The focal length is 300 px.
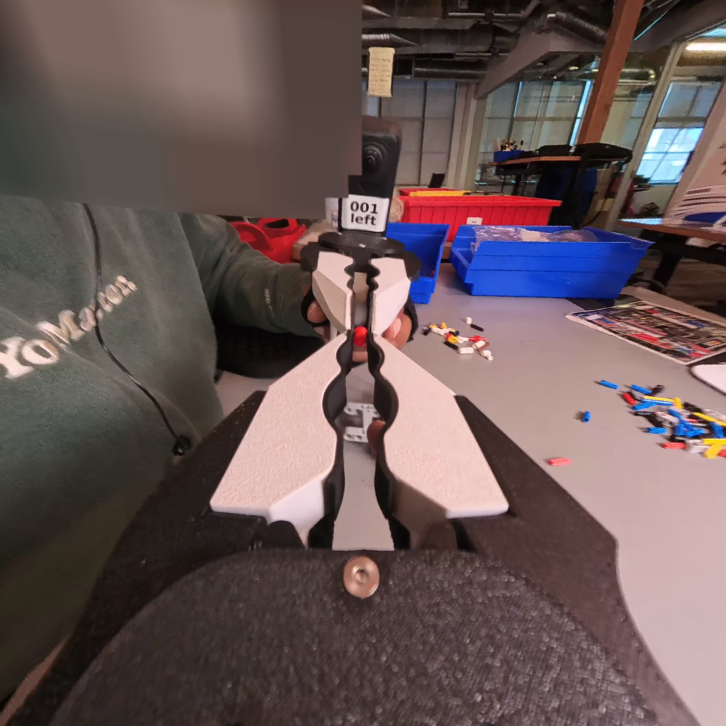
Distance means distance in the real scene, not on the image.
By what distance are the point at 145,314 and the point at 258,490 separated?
22.3 centimetres

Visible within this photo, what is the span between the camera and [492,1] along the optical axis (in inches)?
154.96

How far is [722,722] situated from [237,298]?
1.547 ft

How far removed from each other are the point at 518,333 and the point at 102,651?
1.614ft

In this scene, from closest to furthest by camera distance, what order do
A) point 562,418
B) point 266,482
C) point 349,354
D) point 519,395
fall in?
point 266,482, point 349,354, point 562,418, point 519,395

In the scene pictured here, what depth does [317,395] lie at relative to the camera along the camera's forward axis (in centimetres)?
9.4

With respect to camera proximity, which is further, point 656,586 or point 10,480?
point 656,586

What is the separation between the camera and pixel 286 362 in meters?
0.354

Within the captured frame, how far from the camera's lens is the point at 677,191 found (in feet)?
12.547

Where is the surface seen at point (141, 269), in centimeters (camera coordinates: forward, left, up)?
(23.0, 16.7, 7.1)

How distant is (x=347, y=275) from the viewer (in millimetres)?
191

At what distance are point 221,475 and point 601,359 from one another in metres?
0.461

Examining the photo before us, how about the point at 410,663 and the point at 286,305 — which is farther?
the point at 286,305

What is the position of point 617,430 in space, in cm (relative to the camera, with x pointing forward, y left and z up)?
(27.5, -23.0, -6.1)

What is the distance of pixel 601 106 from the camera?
3.407 meters

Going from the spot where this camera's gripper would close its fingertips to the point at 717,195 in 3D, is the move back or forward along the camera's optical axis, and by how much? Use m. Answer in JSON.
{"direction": "forward", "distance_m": 0.209}

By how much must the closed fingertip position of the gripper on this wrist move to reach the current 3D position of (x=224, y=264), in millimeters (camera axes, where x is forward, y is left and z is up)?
(230, 174, 109)

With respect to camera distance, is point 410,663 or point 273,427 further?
point 273,427

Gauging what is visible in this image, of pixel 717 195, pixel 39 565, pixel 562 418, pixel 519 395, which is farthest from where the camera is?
pixel 717 195

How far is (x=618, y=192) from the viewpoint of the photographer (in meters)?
4.695

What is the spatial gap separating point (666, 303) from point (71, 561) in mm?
831

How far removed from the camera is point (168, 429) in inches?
8.61

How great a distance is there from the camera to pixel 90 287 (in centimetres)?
18.9

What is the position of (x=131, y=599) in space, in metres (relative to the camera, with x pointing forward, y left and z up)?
(0.050, 0.038, -0.039)

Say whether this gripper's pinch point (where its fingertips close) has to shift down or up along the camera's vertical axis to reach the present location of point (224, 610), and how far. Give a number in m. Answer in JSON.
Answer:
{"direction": "down", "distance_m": 0.052}

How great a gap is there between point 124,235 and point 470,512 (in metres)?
0.278

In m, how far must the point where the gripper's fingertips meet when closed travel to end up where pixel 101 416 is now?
0.164
